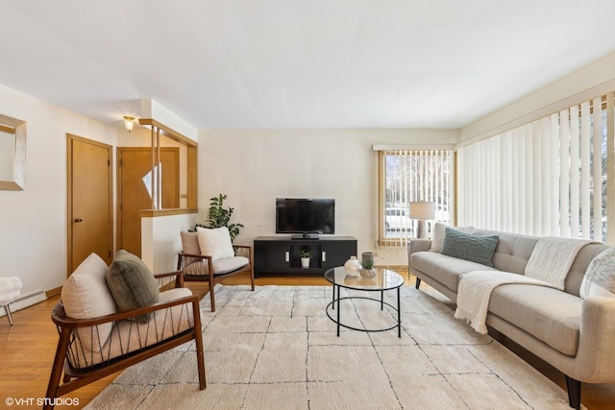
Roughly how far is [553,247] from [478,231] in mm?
1070

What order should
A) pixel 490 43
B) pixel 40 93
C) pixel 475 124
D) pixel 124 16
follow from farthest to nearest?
1. pixel 475 124
2. pixel 40 93
3. pixel 490 43
4. pixel 124 16

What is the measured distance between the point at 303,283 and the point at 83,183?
3492 mm

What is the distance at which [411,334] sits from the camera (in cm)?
220

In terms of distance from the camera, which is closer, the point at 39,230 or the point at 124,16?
the point at 124,16

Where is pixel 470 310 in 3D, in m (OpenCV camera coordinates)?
(1.41, 0.91, 2.19)

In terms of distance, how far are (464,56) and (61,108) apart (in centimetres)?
474

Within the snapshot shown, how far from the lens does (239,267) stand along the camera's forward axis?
121 inches

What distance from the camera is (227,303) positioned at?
2.87 m

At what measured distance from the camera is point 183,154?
14.6 ft

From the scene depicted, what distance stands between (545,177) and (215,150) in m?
4.54

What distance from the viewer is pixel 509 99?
3111 mm

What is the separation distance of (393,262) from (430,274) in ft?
5.06

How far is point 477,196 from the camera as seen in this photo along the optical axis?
3912 millimetres

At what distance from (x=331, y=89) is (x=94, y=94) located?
8.93ft

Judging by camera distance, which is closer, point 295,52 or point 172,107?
point 295,52

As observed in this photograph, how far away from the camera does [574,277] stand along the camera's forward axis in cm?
201

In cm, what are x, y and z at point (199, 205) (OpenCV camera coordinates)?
(-187, 2, 438)

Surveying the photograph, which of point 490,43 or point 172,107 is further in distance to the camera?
point 172,107

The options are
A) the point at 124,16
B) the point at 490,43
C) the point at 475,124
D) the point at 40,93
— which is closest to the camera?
the point at 124,16

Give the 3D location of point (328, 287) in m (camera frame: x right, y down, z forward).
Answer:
(0.28, 1.12, 3.43)

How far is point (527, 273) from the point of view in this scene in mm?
2373

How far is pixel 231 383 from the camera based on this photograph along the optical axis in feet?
5.29
